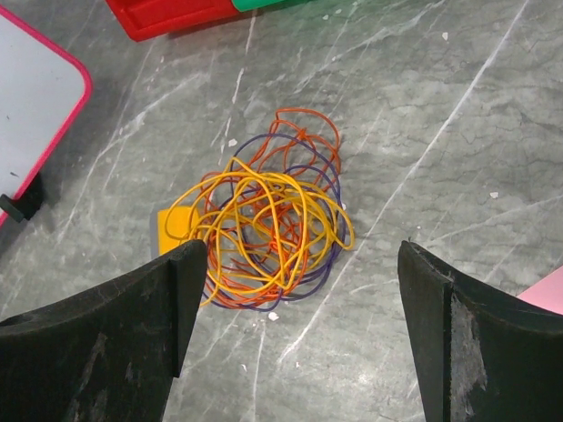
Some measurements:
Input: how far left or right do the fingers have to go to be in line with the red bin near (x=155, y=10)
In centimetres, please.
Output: About 13.0 centimetres left, I think.
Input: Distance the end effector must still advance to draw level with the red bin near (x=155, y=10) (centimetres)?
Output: 25.0 centimetres.
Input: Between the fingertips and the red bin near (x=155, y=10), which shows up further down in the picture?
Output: The fingertips are further down in the picture.
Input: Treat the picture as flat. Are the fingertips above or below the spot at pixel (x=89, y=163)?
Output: In the picture, the fingertips are below the spot at pixel (x=89, y=163).
